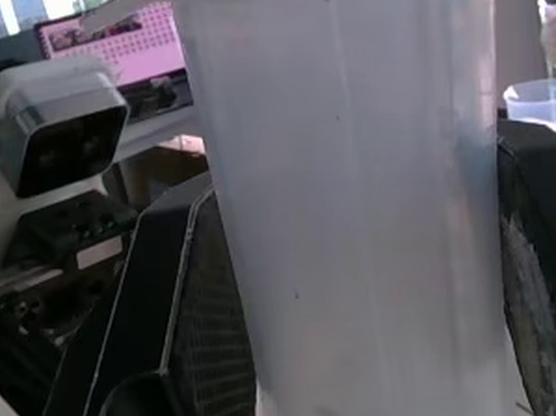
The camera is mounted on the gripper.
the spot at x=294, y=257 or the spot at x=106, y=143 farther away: spot at x=106, y=143
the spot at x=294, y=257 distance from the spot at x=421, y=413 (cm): 2.6
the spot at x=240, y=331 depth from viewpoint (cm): 9.4
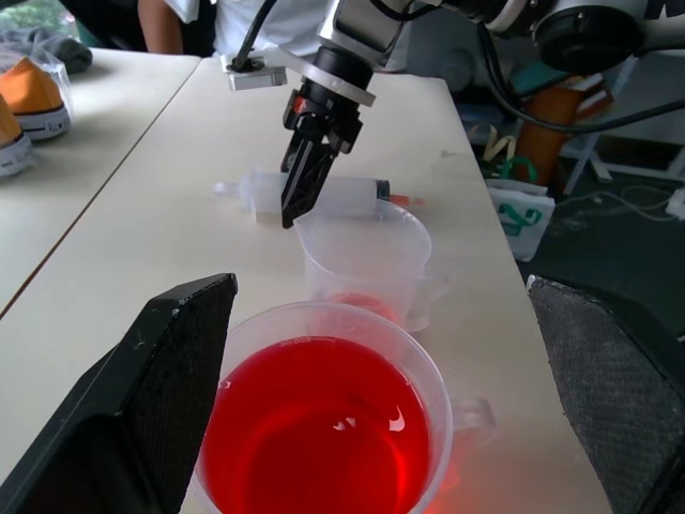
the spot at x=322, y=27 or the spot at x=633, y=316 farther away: spot at x=322, y=27
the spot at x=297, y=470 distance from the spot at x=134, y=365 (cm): 16.1
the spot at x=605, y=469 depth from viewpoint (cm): 6.9
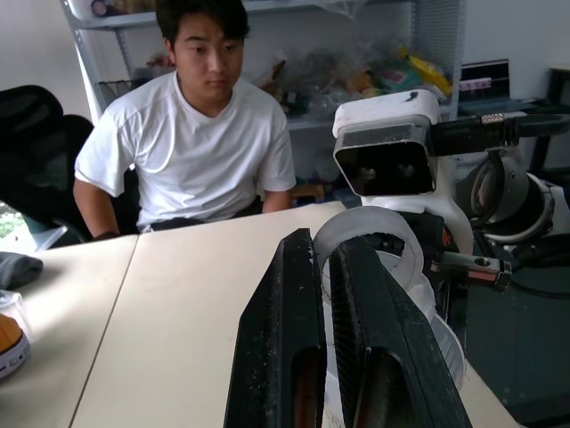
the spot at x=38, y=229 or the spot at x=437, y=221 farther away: spot at x=38, y=229
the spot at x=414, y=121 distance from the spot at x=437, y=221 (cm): 5.1
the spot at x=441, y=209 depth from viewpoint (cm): 18.0
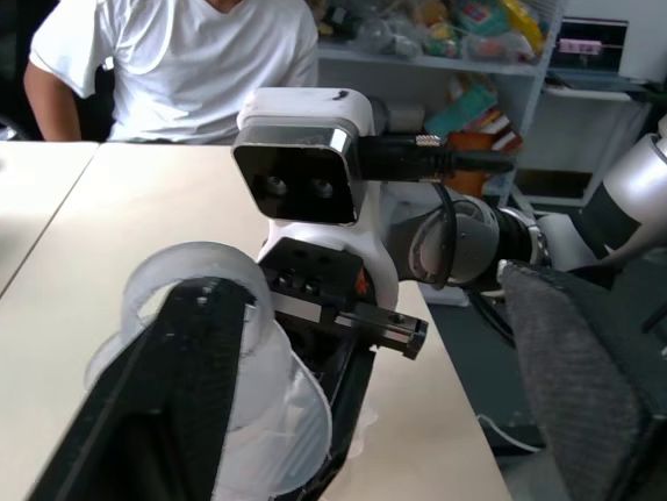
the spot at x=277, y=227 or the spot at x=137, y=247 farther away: spot at x=137, y=247
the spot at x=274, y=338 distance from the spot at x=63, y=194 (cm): 53.2
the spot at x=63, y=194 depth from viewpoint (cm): 53.1
